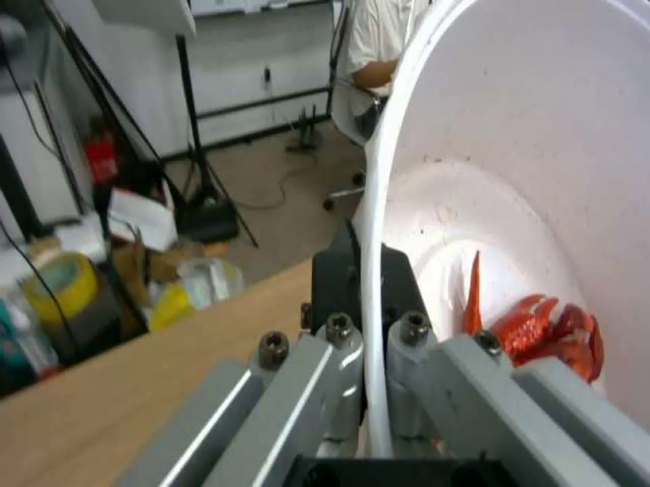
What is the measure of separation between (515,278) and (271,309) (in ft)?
1.490

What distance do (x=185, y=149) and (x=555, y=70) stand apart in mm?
2852

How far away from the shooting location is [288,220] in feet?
7.362

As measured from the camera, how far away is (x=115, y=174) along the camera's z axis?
214.8 centimetres

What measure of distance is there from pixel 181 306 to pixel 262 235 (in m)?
0.899

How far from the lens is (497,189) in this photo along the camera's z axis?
0.721 ft

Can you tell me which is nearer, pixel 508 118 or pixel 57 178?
pixel 508 118

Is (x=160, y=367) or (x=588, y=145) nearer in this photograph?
(x=588, y=145)

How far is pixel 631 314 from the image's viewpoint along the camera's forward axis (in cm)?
19.7

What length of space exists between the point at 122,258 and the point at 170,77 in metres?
1.388

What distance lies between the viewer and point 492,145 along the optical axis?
212 mm

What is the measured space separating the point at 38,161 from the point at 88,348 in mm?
937

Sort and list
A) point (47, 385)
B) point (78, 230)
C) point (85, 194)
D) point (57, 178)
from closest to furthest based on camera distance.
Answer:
point (47, 385), point (78, 230), point (57, 178), point (85, 194)

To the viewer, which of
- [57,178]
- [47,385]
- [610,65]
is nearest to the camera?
[610,65]

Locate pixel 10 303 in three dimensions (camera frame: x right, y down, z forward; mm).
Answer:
(-700, 99, 716)

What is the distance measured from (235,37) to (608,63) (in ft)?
8.710

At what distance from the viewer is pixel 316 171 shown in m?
2.680

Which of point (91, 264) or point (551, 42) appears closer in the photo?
point (551, 42)

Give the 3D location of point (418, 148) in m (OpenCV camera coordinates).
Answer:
(0.056, -0.044, 0.201)

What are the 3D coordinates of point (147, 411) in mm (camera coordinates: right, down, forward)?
(-258, 182, 469)

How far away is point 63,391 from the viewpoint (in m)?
0.484

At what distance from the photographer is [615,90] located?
0.184m

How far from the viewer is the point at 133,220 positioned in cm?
156.7
